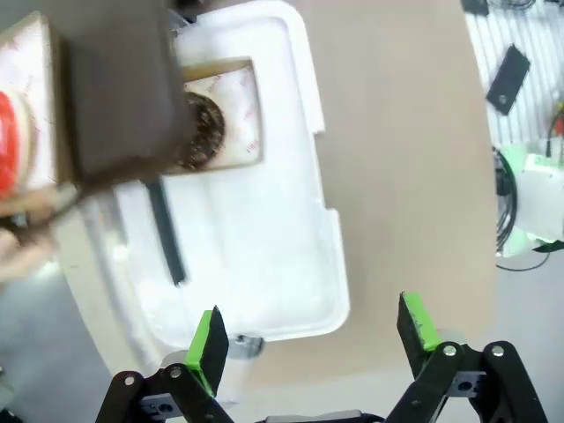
**Question:** how far is it the spot at 466,302 to the spot at 252,108
(Unit: millimeters) A rough figure will do. Number only.
**Answer:** 441

**Question:** which one closer to camera, the spot at 73,306 or the spot at 351,113?
**Answer:** spot at 351,113

**Question:** For this image, determine the depth of the spot at 265,314. (Unit: millimeters) A rough figure will do. Number only.
**Answer:** 440

**Question:** From this vantage point, how far off is the spot at 252,108, in millimeters? A rough figure will do. Number only.
**Answer:** 380

